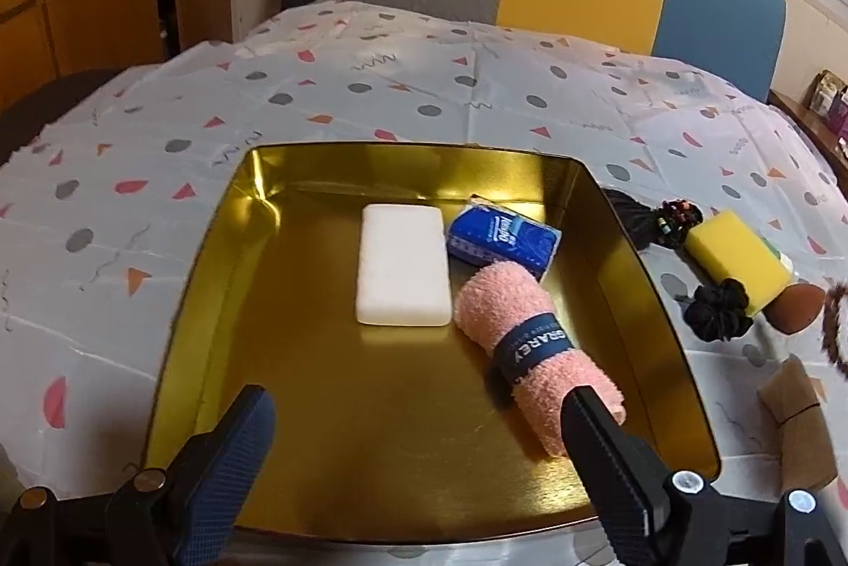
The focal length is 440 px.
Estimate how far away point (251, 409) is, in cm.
9.7
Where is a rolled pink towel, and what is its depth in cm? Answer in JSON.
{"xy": [536, 356], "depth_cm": 22.5}
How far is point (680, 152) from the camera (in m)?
0.547
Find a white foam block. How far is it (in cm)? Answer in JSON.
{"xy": [402, 275], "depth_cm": 28.1}
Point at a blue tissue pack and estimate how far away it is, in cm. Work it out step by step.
Position in the image: (503, 239)
Edge pixels: (450, 225), (552, 256)
Apparent span = sqrt((552 - 450)^2 + (256 - 225)^2) = 107 px
True span ≈ 7.5 cm
Depth = focal length * true span / apparent span = 440 * 7.5 / 107 = 30.8 cm
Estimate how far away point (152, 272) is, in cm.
29.3
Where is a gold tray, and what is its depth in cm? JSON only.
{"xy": [196, 312], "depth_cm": 23.3}
